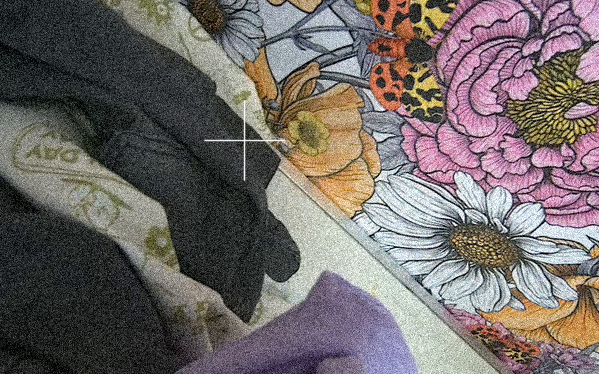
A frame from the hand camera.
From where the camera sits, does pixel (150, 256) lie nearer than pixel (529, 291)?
yes
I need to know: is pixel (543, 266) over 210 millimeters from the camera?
yes
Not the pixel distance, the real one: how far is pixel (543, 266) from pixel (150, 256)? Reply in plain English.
Looks like 524 millimeters.
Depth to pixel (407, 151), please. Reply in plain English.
Around 467 millimeters.
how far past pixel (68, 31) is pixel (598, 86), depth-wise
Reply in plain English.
About 117 millimeters.
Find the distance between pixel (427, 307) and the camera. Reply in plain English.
Roughly 615 millimeters from the viewpoint.
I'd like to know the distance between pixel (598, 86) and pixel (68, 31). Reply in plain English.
It's about 415 millimeters.
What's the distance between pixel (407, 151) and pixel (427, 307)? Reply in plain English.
Straight line: 286 millimeters.
